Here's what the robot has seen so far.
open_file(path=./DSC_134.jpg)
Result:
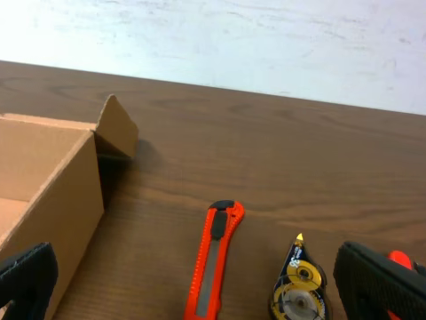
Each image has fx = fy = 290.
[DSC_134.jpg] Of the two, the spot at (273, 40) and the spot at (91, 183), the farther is the spot at (273, 40).
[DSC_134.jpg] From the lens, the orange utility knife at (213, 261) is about 26.3 cm away.
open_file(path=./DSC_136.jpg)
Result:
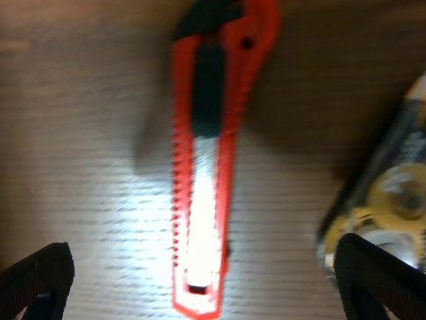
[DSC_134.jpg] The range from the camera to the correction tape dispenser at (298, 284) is 24.4 cm.
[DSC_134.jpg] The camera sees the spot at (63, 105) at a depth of 45.6 cm.
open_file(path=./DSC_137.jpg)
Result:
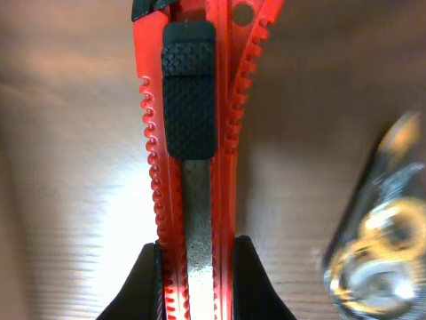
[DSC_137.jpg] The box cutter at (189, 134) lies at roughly 7.2 cm from the camera.
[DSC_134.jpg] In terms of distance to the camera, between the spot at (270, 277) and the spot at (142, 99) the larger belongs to the spot at (142, 99).
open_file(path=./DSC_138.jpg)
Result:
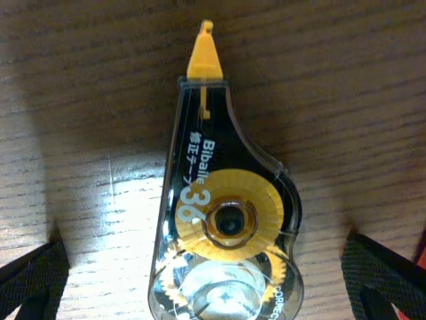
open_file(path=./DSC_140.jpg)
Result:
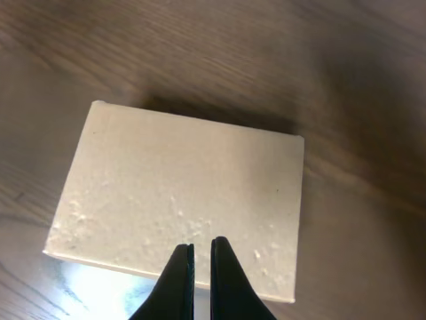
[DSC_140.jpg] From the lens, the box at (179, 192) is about 24.9 cm away.
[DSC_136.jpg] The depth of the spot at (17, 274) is 6.6 cm.
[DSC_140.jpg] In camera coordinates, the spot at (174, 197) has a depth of 24.7 cm.
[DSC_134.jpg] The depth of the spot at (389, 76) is 52.7 cm.
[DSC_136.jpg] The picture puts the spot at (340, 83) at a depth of 11.8 cm.
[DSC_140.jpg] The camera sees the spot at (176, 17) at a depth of 37.7 cm.
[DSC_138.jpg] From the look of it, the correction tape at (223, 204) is 7.0 cm from the camera.
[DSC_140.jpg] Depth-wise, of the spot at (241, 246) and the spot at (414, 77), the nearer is the spot at (241, 246).
